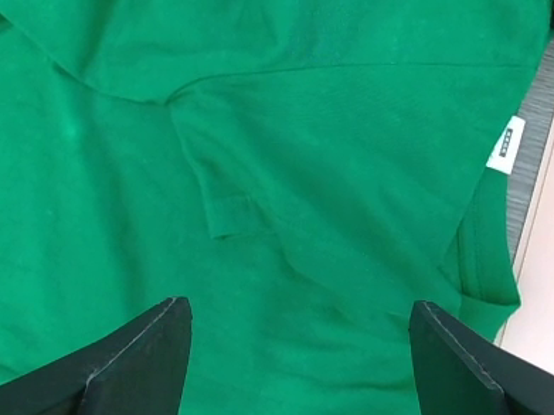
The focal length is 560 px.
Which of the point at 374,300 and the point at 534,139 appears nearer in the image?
the point at 374,300

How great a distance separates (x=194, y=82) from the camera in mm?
298

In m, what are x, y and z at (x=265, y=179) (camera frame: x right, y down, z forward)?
(-0.005, -0.014, 0.279)

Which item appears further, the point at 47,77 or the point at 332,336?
the point at 47,77

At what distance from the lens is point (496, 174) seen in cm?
29.3

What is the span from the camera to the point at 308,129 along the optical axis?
0.292 m

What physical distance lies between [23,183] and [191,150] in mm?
94

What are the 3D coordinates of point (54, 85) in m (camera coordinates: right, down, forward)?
(-0.120, -0.065, 0.311)

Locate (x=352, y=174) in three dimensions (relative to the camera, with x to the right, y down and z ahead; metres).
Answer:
(0.039, -0.016, 0.285)

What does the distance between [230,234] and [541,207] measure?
0.167 metres

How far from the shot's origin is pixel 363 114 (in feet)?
0.963

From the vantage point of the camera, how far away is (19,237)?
304 mm

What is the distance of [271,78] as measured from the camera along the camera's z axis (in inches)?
11.71

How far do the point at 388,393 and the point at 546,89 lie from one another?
18.5 centimetres

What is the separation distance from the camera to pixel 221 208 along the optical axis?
29.6 cm

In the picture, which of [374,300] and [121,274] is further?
[121,274]

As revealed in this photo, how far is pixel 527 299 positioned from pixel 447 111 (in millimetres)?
109

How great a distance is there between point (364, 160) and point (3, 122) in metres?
0.197

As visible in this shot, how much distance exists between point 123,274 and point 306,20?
166 millimetres

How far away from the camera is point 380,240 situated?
27.1 centimetres

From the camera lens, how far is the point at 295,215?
0.267 metres
